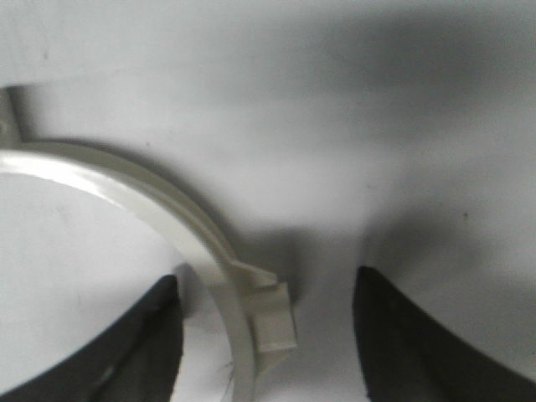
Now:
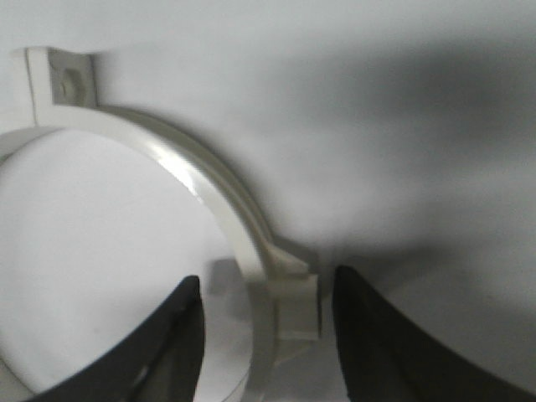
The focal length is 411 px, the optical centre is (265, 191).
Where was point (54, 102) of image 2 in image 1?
out of view
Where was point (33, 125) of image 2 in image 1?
out of view
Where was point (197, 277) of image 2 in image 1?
on the gripper
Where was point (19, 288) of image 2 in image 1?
out of view
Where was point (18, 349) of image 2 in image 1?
out of view
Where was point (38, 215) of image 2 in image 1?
out of view
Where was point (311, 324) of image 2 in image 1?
moved
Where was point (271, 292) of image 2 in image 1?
moved
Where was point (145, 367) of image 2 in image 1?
on the gripper
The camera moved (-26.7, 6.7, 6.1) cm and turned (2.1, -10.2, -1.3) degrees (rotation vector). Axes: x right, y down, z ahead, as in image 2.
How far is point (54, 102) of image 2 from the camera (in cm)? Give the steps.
In image 1: out of view, so can't triangulate
Estimated depth ≈ 10.8 cm
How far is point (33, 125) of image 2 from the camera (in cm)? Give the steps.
In image 1: out of view, so can't triangulate
Estimated depth ≈ 11.0 cm
